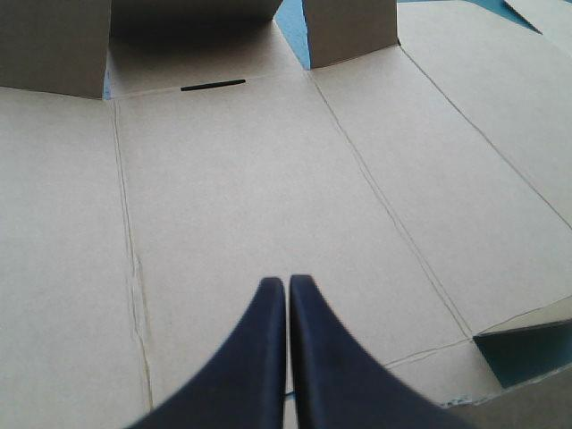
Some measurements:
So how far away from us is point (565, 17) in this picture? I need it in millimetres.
Around 531 millimetres
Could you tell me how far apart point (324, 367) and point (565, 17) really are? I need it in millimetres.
Around 611 millimetres
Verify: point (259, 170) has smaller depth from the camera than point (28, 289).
No
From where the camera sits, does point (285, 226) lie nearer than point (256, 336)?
No
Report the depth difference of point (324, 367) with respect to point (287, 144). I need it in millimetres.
Around -291 millimetres
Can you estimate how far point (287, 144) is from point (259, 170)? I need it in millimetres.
Around 38 millimetres
